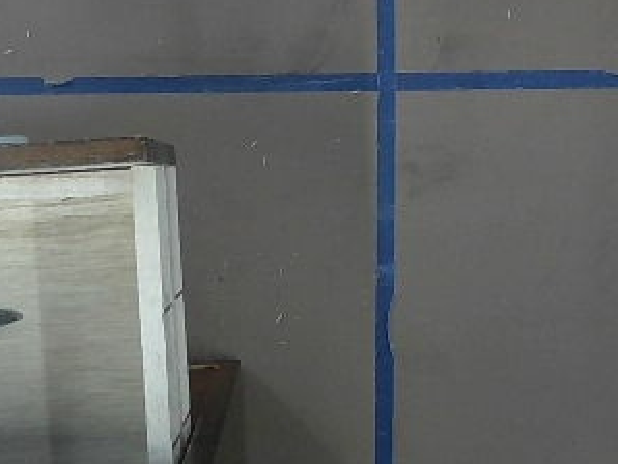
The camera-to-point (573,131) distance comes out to 53.2cm.
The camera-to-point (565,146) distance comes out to 53.3cm.
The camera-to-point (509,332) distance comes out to 54.3cm.
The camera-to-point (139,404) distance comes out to 41.4cm.
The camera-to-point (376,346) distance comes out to 54.3cm.
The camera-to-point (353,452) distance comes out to 54.8cm.
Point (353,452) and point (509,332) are 11.0cm apart.
